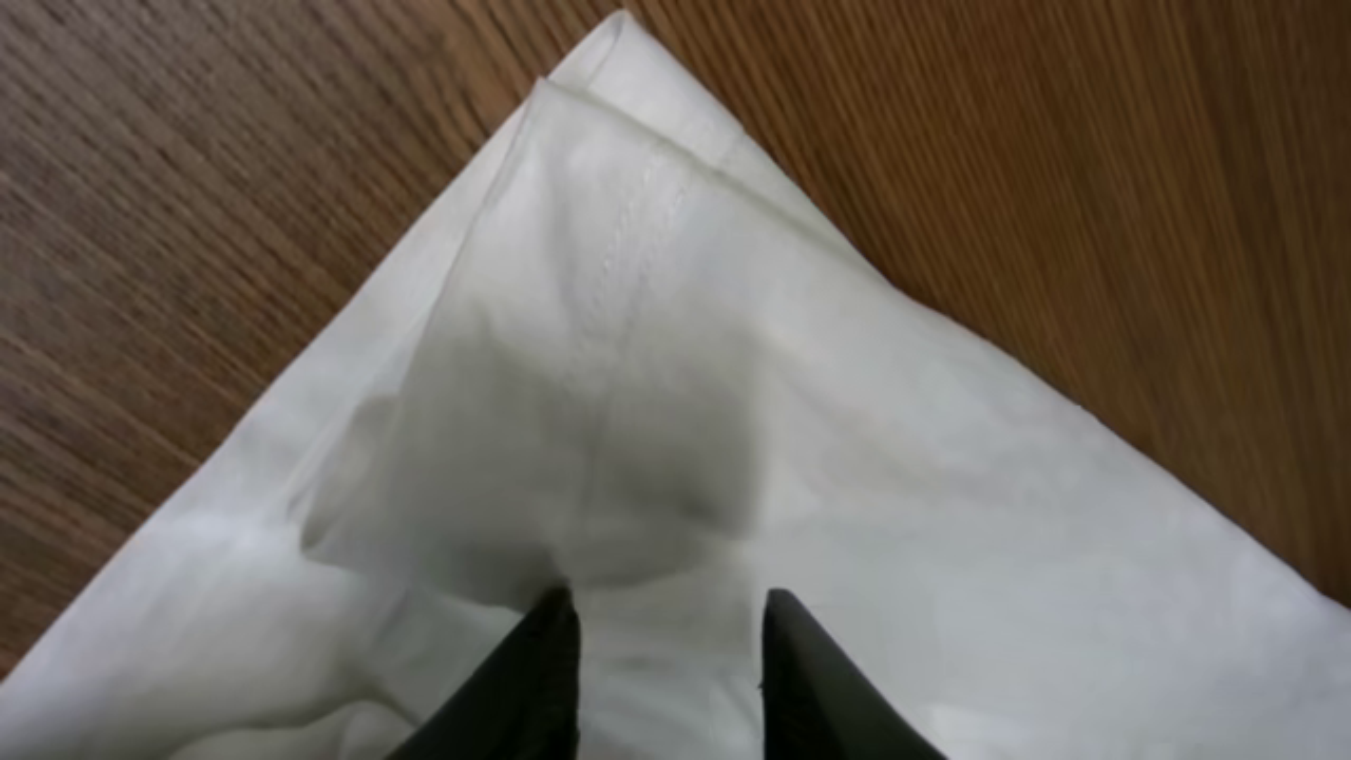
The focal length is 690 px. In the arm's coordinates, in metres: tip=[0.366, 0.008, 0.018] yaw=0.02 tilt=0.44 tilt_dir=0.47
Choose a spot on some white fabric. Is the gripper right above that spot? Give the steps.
White fabric: at (625, 400)
Spot straight below the gripper: (607, 532)
Offset right in the picture ≈ 0.002 m
Offset up in the picture ≈ 0.025 m
Picture right, in the arm's axes = (cos(yaw), sin(yaw)) = (cos(0.02), sin(0.02)) = (1.000, 0.020)
Picture up, in the arm's axes = (-sin(yaw), cos(yaw)) = (-0.020, 1.000)
Move = offset right * picture right + offset up * picture up = 0.002 * (1.000, 0.020) + 0.025 * (-0.020, 1.000) = (0.002, 0.025) m
Target = tip + move = (0.366, 0.008) + (0.002, 0.025) = (0.368, 0.033) m
Distance to move = sqrt(0.002^2 + 0.025^2) = 0.025 m
Lined up (within 0.02 m)? 0.025 >= 0.02, so no
